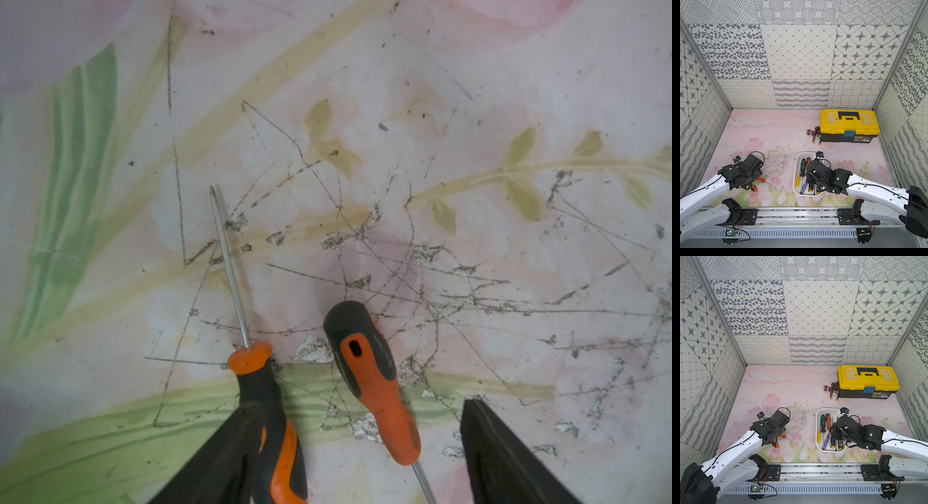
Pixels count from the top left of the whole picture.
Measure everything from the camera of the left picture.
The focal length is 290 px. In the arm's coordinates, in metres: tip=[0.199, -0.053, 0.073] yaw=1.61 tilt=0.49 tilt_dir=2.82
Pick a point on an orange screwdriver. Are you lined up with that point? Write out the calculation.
Orange screwdriver: pixel (371, 383)
Going straight down, the gripper lands at: (346, 372)
Offset right in the image ≈ 0.011 m
Offset up in the image ≈ -0.004 m
Image right, in the arm's axes = (cos(yaw), sin(yaw)) = (cos(1.61), sin(1.61)) = (-0.039, 0.999)
Image up, in the arm's axes = (-sin(yaw), cos(yaw)) = (-0.999, -0.039)
Move = offset right × image right + offset up × image up = 0.011 × (-0.039, 0.999) + (-0.004) × (-0.999, -0.039) = (0.004, 0.011) m
Goal = tip + move = (0.199, -0.053) + (0.004, 0.011) = (0.203, -0.042) m
Distance to move = √(0.004² + 0.011²) = 0.012 m
Lined up (within 0.02 m)? 0.012 < 0.02, so yes
